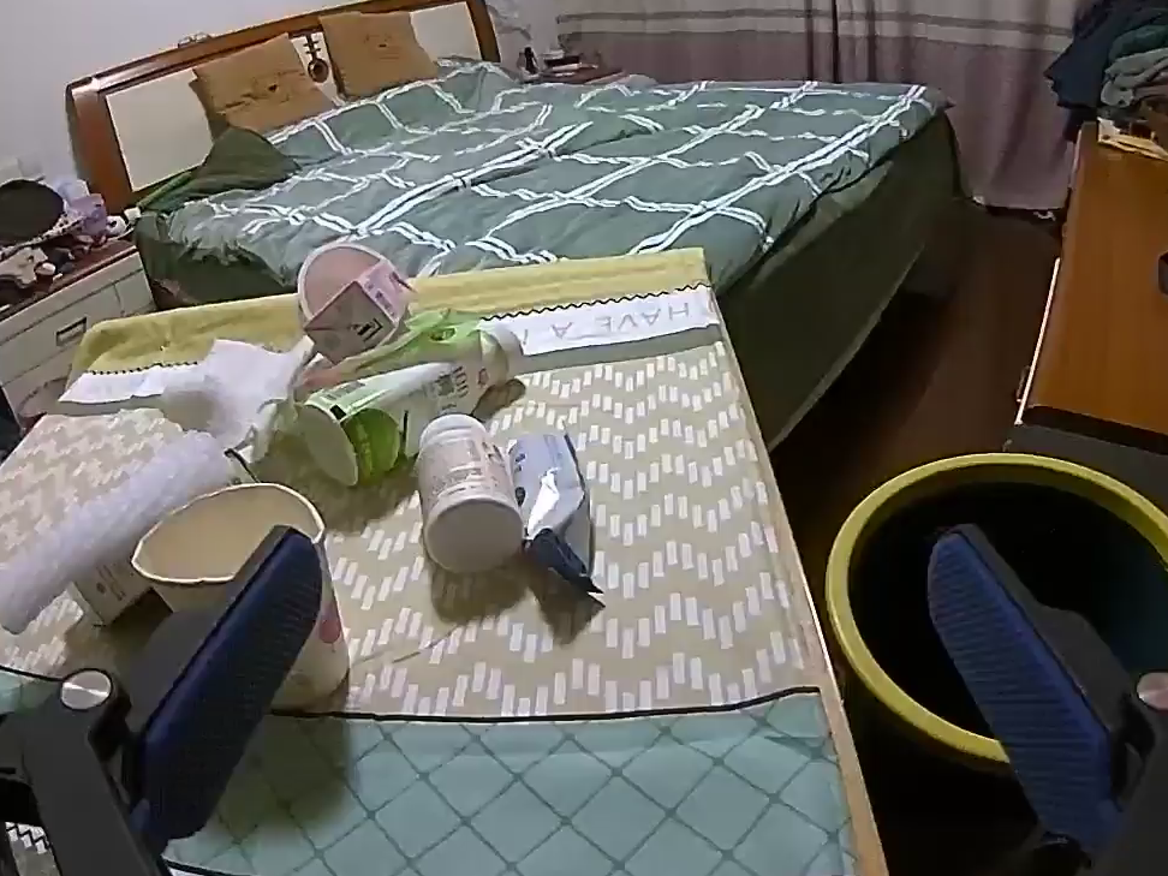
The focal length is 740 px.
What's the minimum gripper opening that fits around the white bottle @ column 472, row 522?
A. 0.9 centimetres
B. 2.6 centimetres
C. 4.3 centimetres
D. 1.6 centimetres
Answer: C
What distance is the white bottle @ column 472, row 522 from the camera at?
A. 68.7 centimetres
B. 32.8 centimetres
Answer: B
